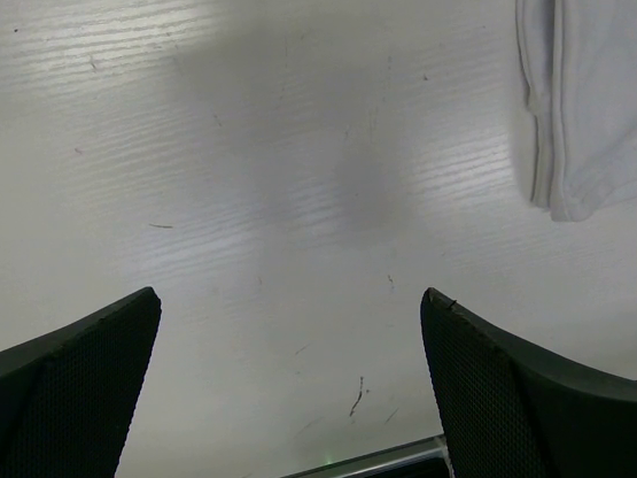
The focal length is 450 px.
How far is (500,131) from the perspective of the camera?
0.260m

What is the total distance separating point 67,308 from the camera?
10.41 inches

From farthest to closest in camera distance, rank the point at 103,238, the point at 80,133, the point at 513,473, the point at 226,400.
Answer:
the point at 226,400 → the point at 103,238 → the point at 80,133 → the point at 513,473

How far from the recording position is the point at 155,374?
29.8cm

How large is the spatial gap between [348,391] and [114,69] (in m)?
0.259

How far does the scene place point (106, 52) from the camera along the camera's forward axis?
0.208m

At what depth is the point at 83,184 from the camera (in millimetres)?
233

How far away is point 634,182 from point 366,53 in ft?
0.642

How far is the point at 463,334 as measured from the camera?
107mm

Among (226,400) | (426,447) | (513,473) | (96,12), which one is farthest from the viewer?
(426,447)

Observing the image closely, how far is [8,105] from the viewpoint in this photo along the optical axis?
0.210m

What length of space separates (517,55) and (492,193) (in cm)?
7.9

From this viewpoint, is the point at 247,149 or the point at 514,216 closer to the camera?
the point at 247,149

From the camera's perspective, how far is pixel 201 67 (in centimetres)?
21.8

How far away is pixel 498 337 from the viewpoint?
0.331 feet

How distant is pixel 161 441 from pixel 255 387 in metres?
0.085

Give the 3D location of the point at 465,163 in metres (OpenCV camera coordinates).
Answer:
(0.086, -0.044, 0.266)

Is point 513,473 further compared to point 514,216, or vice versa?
point 514,216

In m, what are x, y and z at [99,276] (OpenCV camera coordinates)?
(-0.128, 0.022, 0.259)

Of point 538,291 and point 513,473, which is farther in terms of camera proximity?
point 538,291

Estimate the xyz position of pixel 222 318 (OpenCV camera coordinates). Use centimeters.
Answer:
(-6.2, 5.1, 28.7)

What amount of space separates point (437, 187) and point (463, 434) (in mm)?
184

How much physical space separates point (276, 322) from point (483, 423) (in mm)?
210
